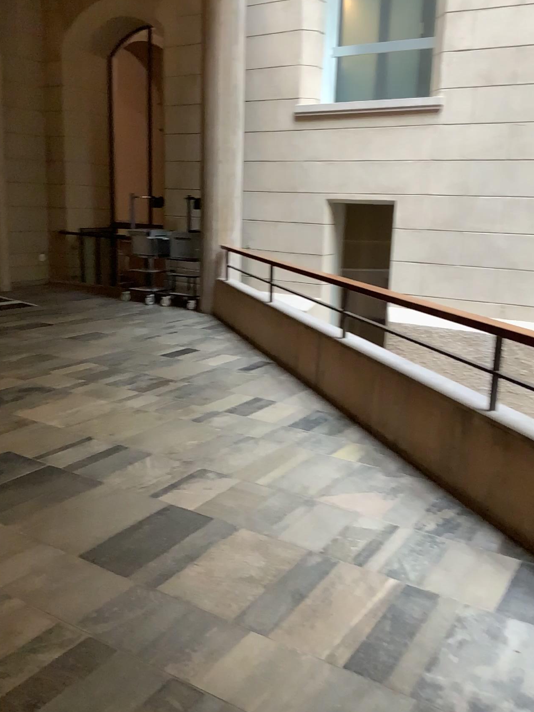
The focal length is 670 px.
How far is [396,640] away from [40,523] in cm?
169

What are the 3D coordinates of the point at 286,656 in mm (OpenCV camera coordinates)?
(64, 999, 2267)

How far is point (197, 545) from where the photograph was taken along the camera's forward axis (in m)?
2.96

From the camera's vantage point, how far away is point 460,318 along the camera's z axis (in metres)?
3.46

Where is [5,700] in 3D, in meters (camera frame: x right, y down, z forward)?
(-0.78, 1.03, 2.04)

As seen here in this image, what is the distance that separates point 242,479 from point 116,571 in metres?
1.08

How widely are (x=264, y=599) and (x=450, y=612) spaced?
27.3 inches

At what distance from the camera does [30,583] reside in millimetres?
2629

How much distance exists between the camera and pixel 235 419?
464 centimetres

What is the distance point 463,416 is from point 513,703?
1.64 metres

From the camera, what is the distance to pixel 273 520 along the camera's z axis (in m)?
3.22

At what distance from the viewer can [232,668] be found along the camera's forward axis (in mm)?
2201

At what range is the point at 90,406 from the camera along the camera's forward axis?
4785mm

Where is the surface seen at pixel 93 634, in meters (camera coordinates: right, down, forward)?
(-0.60, 0.96, 2.34)

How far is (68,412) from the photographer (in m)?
4.66

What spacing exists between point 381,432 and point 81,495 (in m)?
1.94

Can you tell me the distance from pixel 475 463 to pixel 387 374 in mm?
1049

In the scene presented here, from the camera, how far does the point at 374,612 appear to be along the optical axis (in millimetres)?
2521
